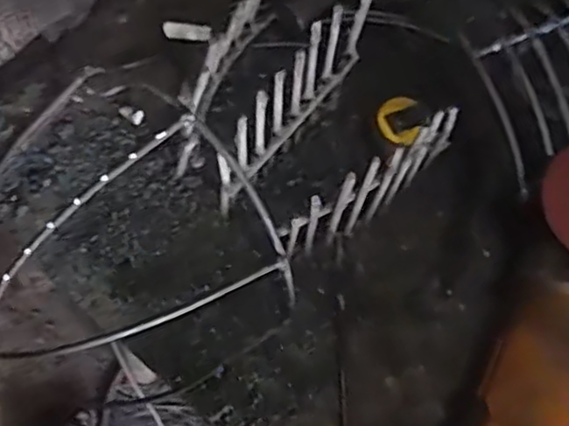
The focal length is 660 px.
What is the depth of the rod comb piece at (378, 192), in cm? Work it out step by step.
Opposite edges: (280, 240), (457, 117)
Actual size: about 15.4 cm
Apparent size = sqrt((457 - 280)^2 + (240 - 117)^2) = 216 px
Distance from the camera = focal length * actual size / apparent size = 660 * 15.4 / 216 = 47.1 cm
